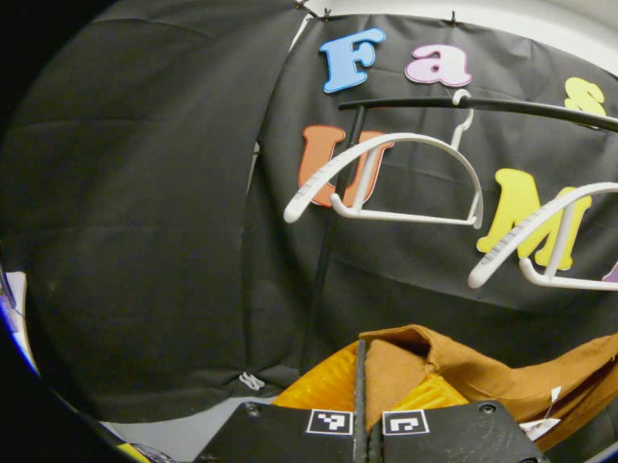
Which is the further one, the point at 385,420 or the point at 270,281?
the point at 270,281

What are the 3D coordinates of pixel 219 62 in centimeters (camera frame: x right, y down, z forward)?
(-35.0, -61.0, 63.9)

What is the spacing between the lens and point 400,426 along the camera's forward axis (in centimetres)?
5.5

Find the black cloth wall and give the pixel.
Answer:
(141,217)

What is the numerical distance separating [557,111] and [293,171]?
0.778m

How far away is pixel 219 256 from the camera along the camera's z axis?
34.47 inches

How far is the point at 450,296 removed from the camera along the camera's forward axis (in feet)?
2.068

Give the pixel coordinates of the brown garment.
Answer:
(502,374)

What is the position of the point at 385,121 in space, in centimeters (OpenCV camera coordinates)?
(21.0, -38.0, 69.5)

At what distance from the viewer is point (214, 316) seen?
897 millimetres

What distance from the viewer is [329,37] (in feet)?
2.474

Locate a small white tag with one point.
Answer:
(542,423)

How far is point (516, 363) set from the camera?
0.543 m

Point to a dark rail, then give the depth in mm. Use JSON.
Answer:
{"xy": [548, 109], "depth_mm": 141}

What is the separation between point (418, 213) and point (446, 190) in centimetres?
10.8

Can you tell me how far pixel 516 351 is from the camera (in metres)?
0.543

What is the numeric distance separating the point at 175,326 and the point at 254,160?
0.739m

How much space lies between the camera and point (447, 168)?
0.615 m

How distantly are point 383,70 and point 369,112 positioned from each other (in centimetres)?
18.8

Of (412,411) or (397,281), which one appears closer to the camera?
(412,411)

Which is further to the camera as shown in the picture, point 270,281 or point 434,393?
point 270,281
